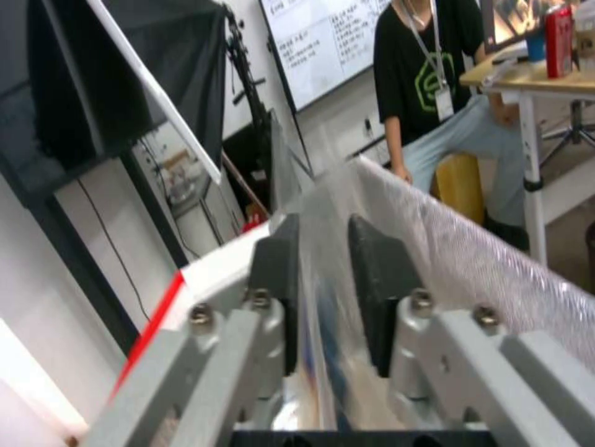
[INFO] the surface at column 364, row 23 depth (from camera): 214.6 centimetres
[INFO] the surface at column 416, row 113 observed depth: 148.5 centimetres
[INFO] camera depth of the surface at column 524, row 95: 102.2 centimetres
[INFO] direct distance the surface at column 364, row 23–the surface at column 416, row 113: 94.7 centimetres
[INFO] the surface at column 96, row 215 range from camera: 92.6 centimetres
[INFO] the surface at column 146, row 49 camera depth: 95.7 centimetres
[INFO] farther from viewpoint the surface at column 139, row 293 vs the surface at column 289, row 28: the surface at column 289, row 28
